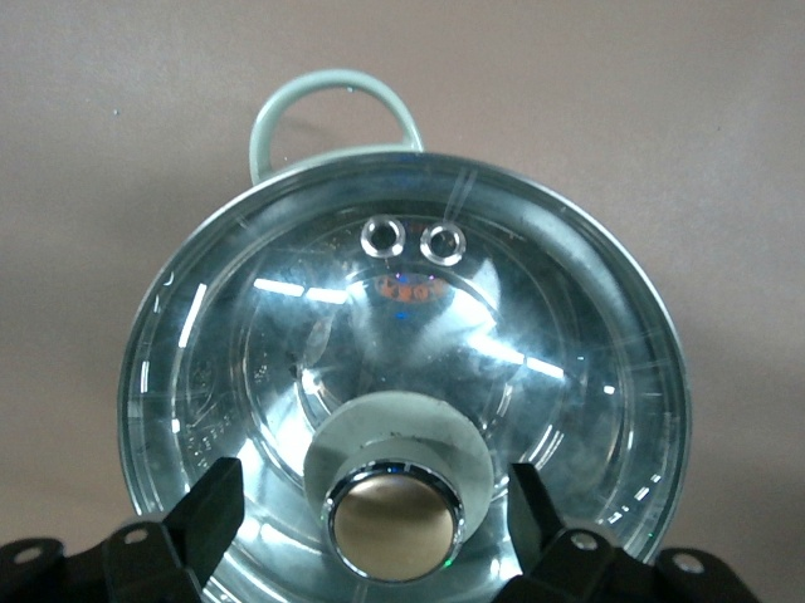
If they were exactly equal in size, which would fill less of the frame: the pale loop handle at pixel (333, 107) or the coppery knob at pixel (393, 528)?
the pale loop handle

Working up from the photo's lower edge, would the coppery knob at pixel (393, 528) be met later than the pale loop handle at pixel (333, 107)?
no

